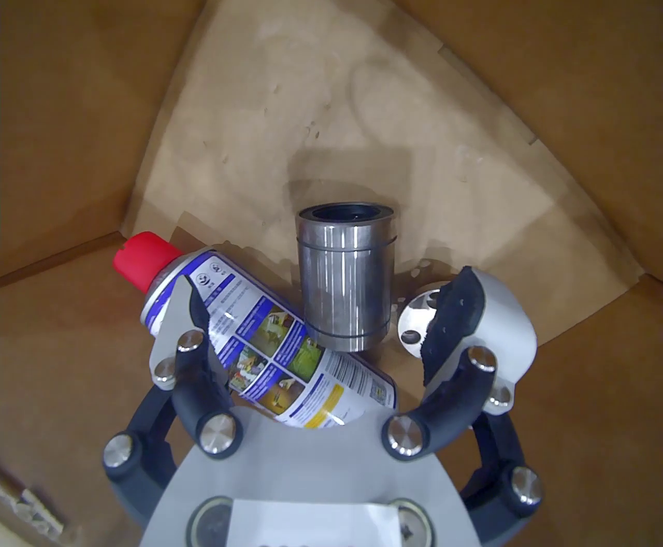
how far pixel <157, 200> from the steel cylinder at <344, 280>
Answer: Just about 6.0 inches.
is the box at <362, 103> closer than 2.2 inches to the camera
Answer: No
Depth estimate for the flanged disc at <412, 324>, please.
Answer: Somewhere near 5.9 inches.
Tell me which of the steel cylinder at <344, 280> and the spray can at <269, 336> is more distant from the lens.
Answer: The spray can sits farther back.
